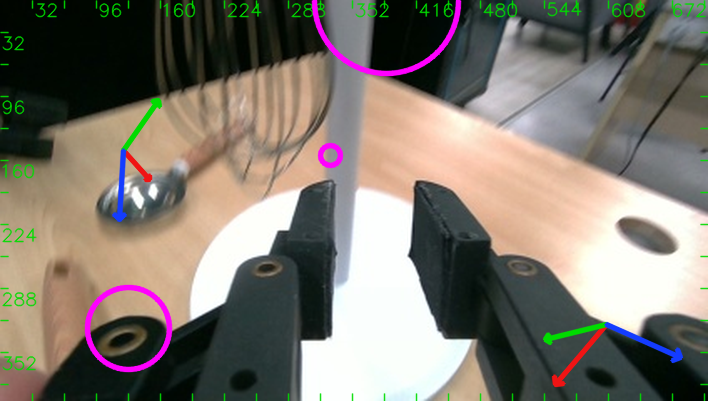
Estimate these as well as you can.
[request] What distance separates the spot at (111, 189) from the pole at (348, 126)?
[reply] 264 mm
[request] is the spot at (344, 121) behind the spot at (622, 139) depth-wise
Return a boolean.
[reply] False
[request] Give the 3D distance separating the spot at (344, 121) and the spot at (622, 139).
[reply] 2083 mm
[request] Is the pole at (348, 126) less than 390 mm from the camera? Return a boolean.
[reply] True
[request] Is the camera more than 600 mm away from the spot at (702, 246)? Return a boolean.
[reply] False
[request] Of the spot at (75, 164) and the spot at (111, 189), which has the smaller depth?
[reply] The spot at (111, 189)
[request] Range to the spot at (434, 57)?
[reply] 1448 mm
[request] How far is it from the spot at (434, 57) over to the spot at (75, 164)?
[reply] 1348 mm
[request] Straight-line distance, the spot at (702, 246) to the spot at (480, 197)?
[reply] 202 mm
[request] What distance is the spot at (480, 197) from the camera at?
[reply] 368 mm
